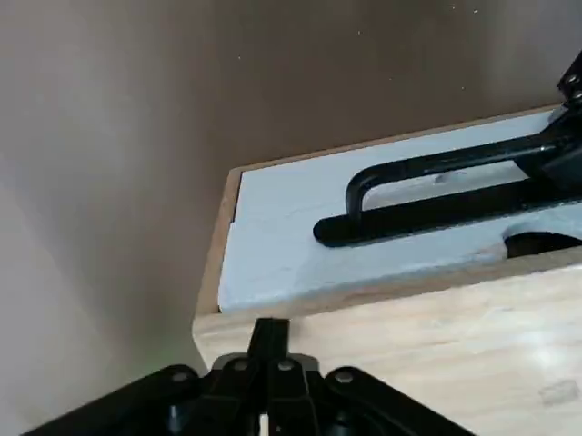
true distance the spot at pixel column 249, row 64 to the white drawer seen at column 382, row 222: 184 millimetres
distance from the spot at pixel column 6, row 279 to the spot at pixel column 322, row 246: 384 millimetres
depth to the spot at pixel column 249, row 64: 292 millimetres
